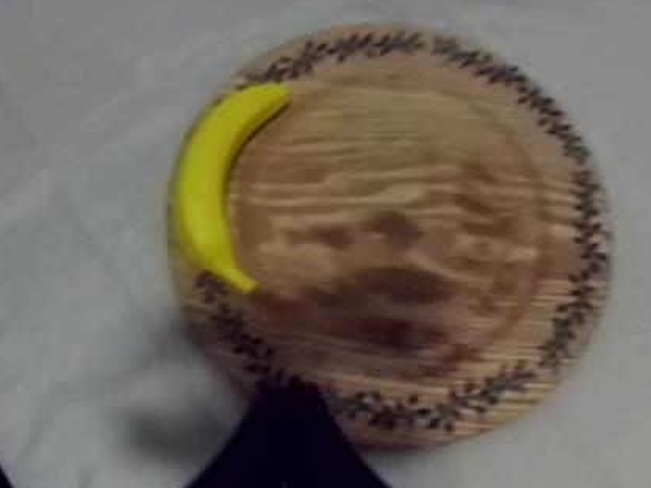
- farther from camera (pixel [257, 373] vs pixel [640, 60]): Pixel [640, 60]
